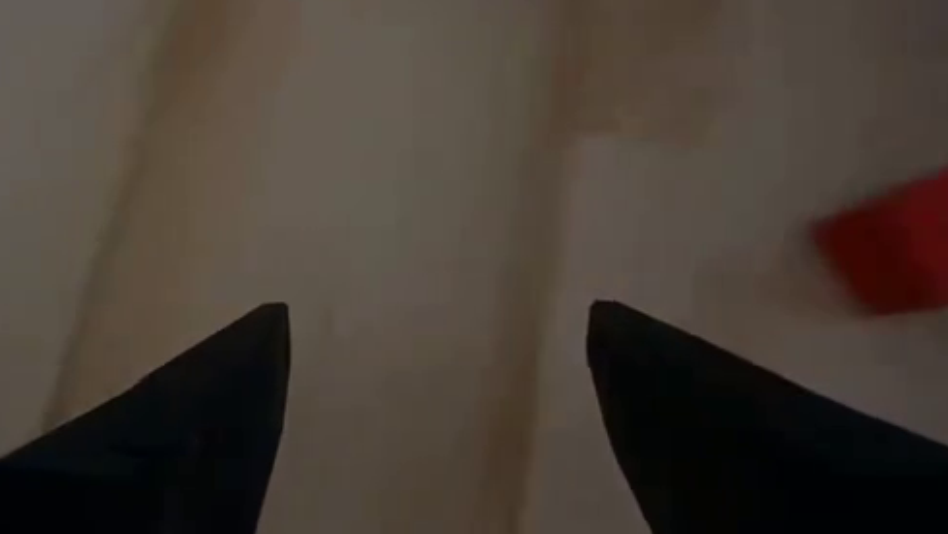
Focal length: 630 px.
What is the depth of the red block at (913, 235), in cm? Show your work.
Physical size ≈ 3.3 cm
Opposite edges: (892, 188), (945, 307)
Size in pixels = √((945 − 892)² + (307 − 188)²) = 130 px
Depth = focal length × physical size / size in pixels = 630 × 3.3 / 130 = 16.0 cm
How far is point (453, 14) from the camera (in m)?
0.212
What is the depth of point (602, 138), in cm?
20.0
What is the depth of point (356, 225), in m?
0.193
